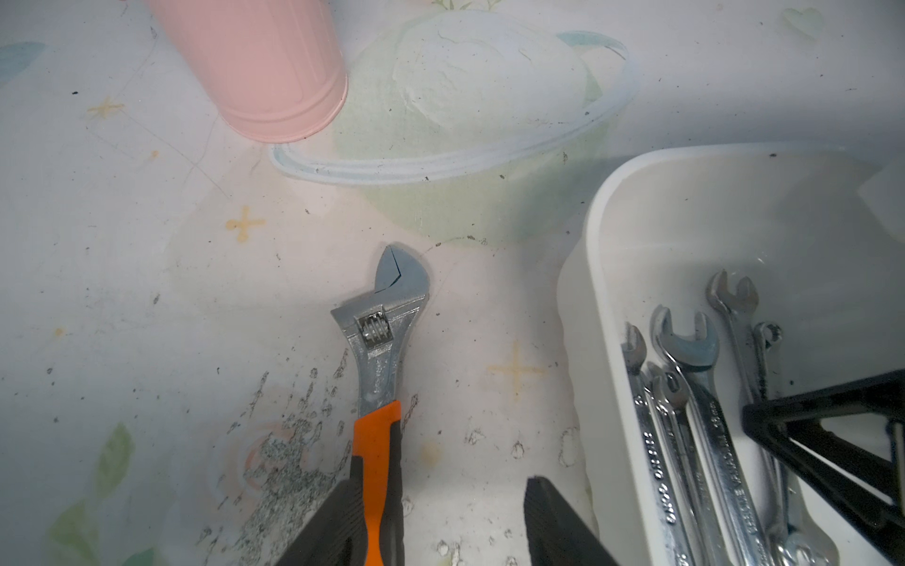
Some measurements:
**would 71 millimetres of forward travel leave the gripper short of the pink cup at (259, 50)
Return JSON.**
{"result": true}

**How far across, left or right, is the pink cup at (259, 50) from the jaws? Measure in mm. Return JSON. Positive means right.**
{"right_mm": -95}

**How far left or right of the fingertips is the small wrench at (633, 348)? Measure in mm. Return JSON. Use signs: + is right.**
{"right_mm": 110}

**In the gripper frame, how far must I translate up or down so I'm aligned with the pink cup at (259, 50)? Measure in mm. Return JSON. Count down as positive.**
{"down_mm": -123}

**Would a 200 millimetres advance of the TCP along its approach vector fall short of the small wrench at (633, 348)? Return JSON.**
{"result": false}

